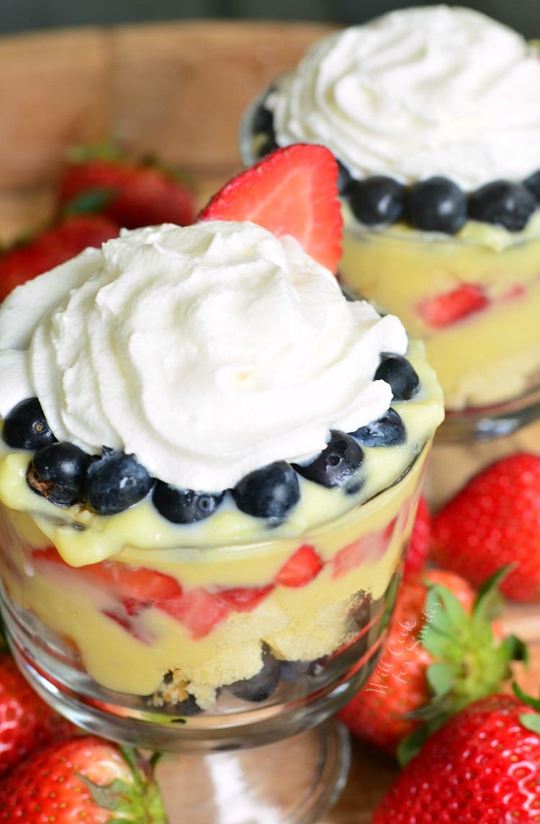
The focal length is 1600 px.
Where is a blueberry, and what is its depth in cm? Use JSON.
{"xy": [334, 461], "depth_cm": 34.2}
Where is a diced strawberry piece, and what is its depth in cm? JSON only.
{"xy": [123, 580], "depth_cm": 34.0}
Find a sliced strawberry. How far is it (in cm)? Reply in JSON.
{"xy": [289, 199], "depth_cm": 40.5}
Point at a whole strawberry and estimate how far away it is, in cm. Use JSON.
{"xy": [430, 663], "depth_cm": 42.5}
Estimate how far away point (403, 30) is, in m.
0.524
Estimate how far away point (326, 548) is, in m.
0.344
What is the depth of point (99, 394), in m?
0.347
